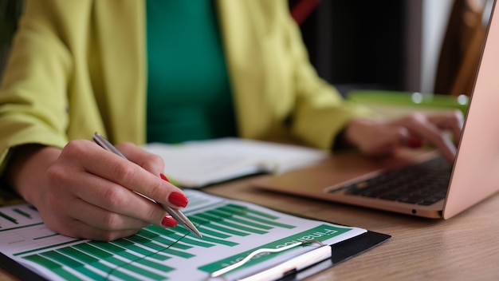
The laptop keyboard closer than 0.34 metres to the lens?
nope
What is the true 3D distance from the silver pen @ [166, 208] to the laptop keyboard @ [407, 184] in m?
~0.290 metres
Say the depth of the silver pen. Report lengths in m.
~0.621 metres
